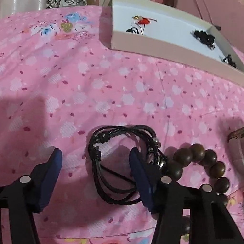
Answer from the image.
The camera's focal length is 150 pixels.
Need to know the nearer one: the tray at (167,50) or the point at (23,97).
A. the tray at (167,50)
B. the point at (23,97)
B
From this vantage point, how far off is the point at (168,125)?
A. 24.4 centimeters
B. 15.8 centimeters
B
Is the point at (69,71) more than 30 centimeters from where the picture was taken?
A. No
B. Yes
A
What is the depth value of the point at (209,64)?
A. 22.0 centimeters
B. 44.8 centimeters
A
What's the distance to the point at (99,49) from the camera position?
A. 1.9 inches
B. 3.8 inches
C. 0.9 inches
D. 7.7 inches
D
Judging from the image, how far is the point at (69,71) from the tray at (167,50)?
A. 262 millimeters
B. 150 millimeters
B
